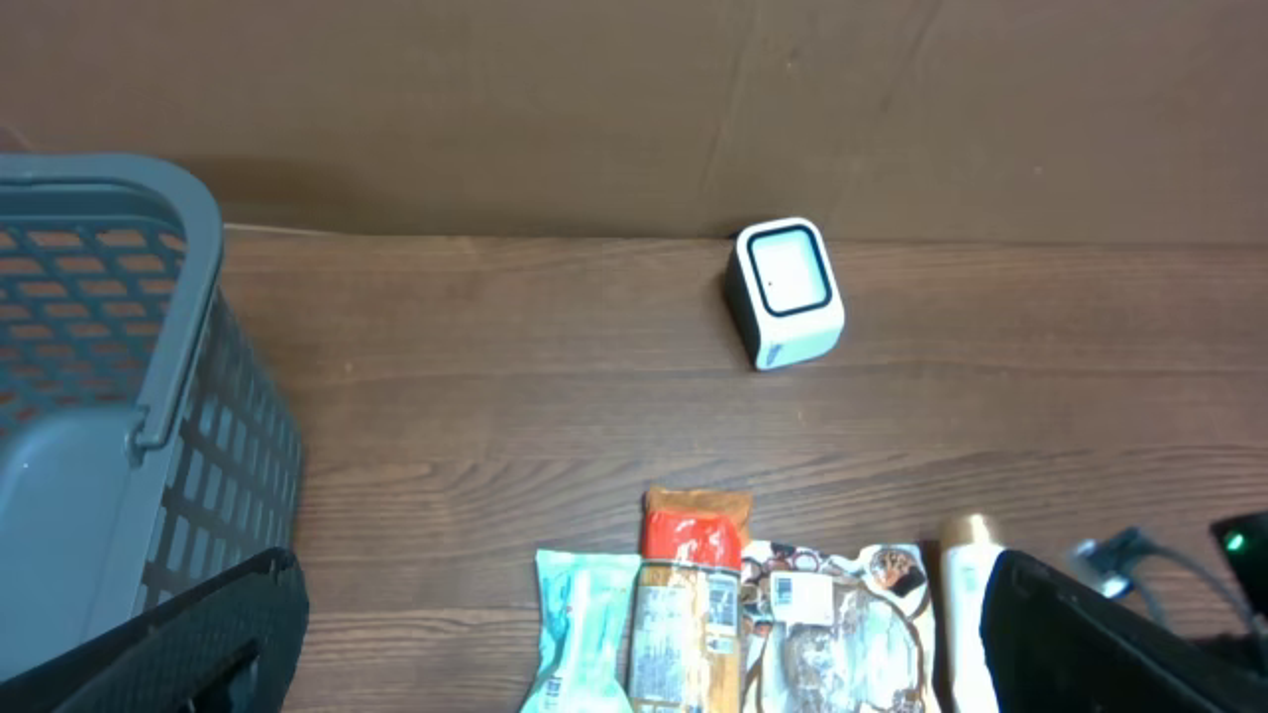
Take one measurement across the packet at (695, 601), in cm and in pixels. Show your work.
Physical size ≈ 8.1 cm
Opposite edges: (637, 599), (738, 604)
Size in the image = √((738 - 637)² + (604 - 599)²) = 101 px
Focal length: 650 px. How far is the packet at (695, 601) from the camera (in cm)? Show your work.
Depth = focal length · physical size / size in the image = 650 · 8.1 / 101 = 52.1 cm
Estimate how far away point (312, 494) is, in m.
0.548
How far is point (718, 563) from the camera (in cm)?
52.1
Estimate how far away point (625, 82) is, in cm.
54.5
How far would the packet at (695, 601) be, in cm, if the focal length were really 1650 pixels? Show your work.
Depth = focal length · physical size / size in the image = 1650 · 8.1 / 101 = 132.3 cm
